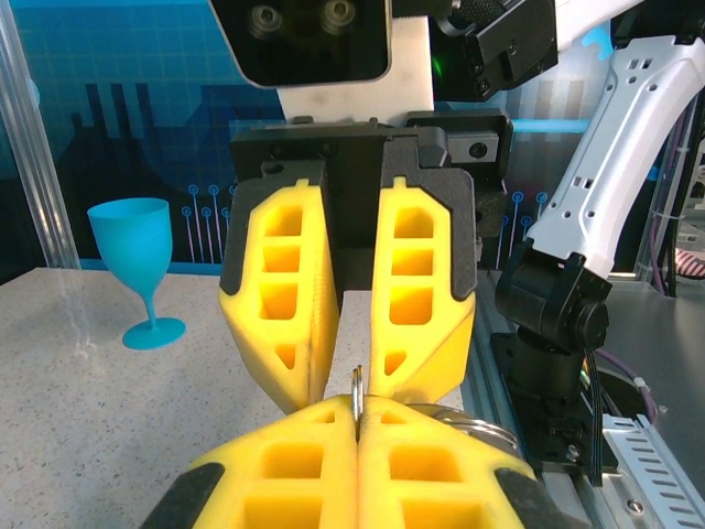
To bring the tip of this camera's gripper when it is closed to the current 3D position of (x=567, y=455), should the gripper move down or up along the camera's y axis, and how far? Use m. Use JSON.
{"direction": "down", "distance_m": 0.123}

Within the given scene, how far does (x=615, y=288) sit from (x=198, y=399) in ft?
2.011

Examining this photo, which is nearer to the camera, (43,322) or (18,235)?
(43,322)

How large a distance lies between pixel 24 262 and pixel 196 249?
0.949ft

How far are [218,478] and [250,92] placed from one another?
687 mm

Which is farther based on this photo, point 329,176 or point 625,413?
point 625,413

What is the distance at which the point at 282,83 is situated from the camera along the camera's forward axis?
0.403 feet

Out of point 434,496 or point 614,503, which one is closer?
point 434,496

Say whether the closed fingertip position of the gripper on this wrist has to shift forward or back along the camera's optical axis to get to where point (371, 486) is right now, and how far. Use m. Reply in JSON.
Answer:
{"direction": "back", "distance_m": 0.033}

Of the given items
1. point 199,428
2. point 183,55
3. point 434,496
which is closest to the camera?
point 434,496

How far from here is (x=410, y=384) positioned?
0.322 feet

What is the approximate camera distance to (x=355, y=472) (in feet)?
0.212

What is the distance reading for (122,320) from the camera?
1.897 ft

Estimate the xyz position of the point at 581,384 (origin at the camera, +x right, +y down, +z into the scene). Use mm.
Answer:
(237, 124, 440)

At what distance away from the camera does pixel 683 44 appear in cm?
32.2

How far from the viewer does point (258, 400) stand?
42.9cm

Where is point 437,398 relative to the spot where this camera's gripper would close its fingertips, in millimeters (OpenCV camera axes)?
(21, 1, 18)

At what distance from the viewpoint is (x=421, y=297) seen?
10.8 cm

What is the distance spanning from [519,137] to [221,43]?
0.471m

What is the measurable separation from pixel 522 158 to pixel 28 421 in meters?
0.698

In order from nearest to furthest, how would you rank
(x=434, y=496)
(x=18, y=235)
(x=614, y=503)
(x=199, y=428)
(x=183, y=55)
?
(x=434, y=496) < (x=614, y=503) < (x=199, y=428) < (x=183, y=55) < (x=18, y=235)

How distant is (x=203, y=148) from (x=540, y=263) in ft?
1.845

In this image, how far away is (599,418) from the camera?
32.2cm

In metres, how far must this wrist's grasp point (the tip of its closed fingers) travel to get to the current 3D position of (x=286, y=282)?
0.039

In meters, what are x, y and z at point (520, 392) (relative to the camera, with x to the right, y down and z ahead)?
(0.165, 0.127, 0.419)

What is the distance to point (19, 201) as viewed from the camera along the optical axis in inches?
28.42

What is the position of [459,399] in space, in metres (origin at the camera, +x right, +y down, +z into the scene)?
(0.107, 0.135, 0.427)
